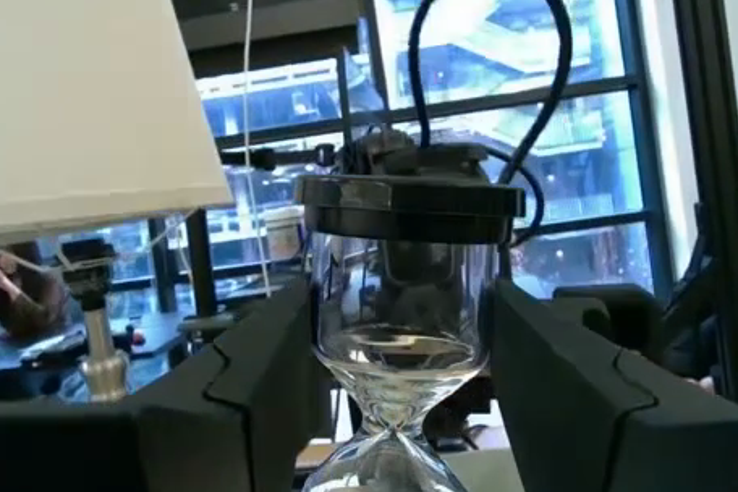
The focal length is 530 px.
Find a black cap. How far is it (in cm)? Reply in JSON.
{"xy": [437, 209], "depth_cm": 8.5}
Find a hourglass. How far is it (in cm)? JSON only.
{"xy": [410, 232], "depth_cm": 8.5}
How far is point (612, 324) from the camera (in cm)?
21.7
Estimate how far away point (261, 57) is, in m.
3.21
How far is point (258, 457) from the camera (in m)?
0.07
